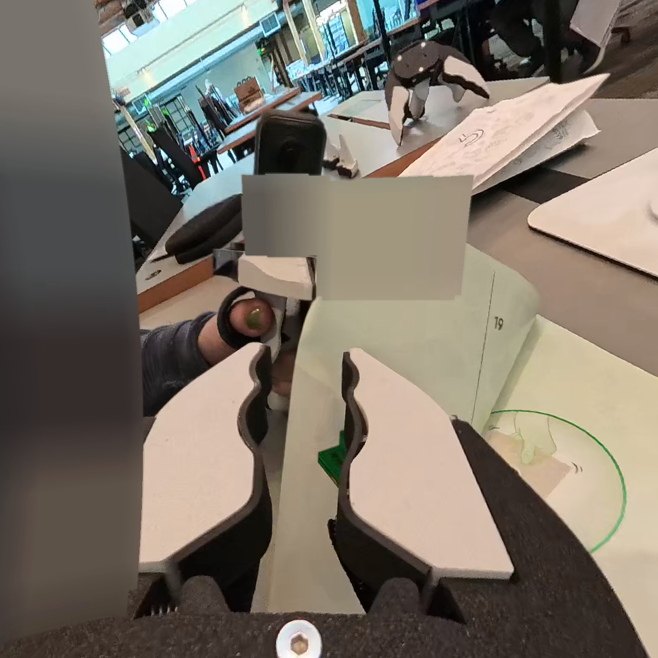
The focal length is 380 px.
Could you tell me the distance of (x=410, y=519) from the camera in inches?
2.62

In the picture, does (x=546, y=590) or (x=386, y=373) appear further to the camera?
(x=386, y=373)

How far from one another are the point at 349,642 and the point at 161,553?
0.033 m

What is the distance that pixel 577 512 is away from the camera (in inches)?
6.42

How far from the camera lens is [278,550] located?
14.0 cm

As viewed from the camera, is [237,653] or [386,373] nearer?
[237,653]

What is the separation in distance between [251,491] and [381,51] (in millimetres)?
5290

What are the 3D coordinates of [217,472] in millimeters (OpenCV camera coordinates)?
(-23, 30, 74)

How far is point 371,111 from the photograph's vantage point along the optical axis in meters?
1.131

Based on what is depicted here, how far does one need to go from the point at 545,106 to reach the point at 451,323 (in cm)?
37.9

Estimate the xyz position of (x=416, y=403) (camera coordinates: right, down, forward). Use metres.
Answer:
(0.022, 0.020, 0.099)

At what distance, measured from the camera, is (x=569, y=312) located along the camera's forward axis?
268mm

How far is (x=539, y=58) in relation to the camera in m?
3.237

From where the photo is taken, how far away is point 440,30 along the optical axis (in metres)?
3.989

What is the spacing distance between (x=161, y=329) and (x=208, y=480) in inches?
10.36

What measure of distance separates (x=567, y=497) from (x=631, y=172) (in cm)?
32.6

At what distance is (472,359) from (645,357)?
0.328 ft

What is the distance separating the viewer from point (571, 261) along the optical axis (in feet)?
1.019

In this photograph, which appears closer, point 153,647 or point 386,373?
point 153,647

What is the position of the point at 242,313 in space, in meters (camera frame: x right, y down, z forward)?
(-0.046, -0.006, 0.199)

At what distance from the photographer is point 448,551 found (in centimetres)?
6.2
